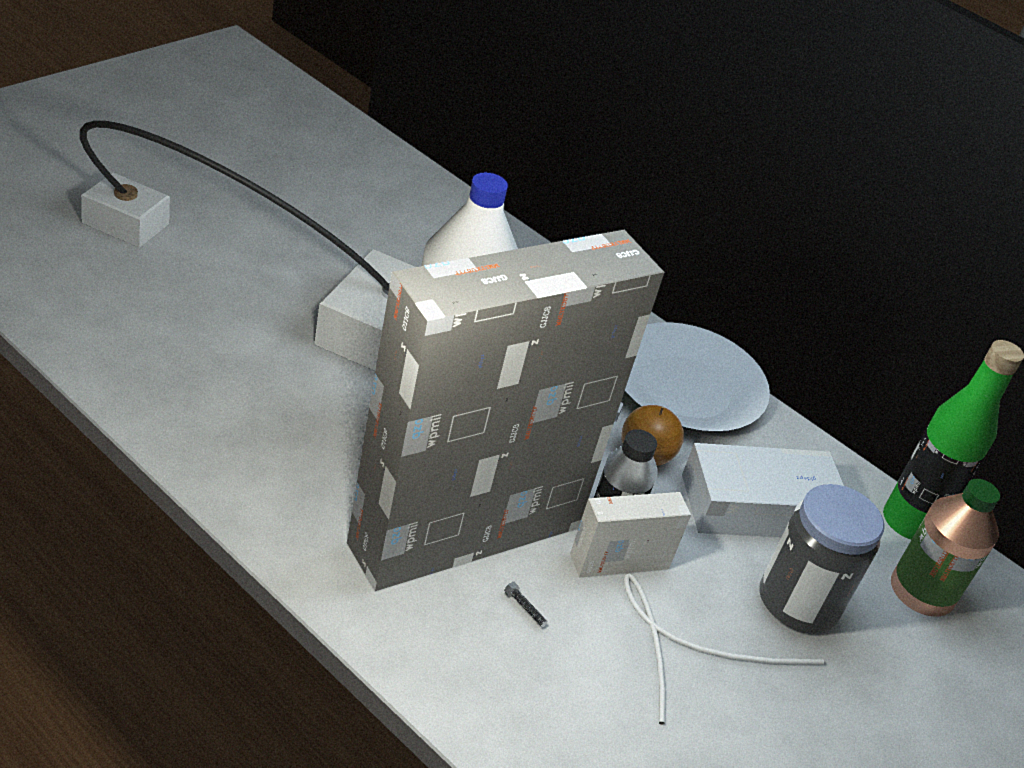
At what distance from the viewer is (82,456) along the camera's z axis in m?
2.017

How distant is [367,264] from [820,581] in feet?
1.801

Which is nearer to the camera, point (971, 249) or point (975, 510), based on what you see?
point (975, 510)

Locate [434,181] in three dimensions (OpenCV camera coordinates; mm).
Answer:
(-98, -255, 1669)

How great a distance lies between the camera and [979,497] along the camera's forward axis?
1196mm

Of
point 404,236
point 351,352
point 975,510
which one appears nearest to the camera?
point 975,510

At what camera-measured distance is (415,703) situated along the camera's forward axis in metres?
1.084

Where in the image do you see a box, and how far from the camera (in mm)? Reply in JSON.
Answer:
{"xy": [495, 400], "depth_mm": 1067}

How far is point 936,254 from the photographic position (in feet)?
5.288

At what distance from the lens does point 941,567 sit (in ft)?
4.036

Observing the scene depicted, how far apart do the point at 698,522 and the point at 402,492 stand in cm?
34.5

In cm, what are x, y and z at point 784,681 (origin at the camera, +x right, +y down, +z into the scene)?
(24.2, 26.4, 117.6)

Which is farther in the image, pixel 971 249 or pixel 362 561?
pixel 971 249

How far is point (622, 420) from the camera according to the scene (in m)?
1.397

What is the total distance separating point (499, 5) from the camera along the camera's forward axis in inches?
76.01

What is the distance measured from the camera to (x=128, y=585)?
6.087 ft

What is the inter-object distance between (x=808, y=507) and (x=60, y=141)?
3.221 ft

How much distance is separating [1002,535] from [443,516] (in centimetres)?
89.6
